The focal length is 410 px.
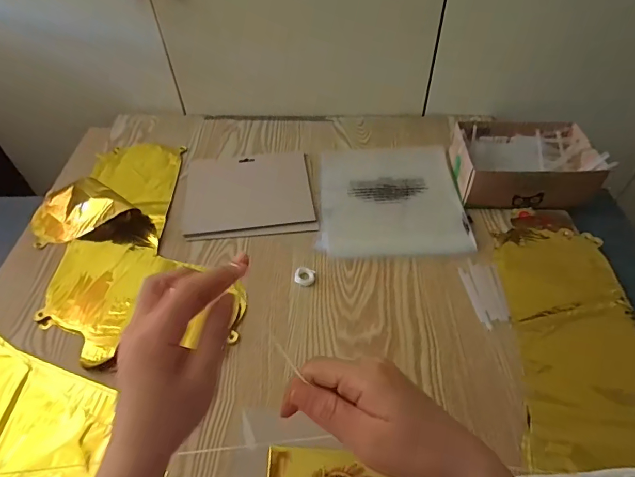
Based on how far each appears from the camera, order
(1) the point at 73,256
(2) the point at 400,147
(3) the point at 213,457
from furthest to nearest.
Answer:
(2) the point at 400,147 > (1) the point at 73,256 > (3) the point at 213,457

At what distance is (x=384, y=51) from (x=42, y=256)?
64.2cm

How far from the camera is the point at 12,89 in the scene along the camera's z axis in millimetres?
1060

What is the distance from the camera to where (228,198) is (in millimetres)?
640

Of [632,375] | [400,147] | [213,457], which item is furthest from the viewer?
[400,147]

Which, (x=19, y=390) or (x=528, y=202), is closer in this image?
(x=19, y=390)

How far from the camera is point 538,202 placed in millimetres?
588

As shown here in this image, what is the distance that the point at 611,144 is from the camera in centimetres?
88.6

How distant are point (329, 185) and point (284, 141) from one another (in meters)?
0.148

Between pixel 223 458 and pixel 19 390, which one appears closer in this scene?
pixel 223 458

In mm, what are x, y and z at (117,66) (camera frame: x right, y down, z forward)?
(-650, -558, 1307)

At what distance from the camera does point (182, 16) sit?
0.672m

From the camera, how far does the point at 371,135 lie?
0.740 meters

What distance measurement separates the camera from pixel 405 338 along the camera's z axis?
18.66 inches

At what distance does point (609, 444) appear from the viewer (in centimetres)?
39.1

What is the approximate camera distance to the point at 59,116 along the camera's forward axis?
1.214 m

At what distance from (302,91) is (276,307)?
1.447ft

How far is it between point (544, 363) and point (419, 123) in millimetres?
473

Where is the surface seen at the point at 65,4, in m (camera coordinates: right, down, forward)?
(-0.697, -0.645, 1.105)

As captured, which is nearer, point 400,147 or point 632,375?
point 632,375

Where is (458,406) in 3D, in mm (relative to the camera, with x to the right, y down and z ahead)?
(145, 173, 422)

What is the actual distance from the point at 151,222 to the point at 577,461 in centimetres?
57.1

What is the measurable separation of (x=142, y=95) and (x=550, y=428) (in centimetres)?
147.0
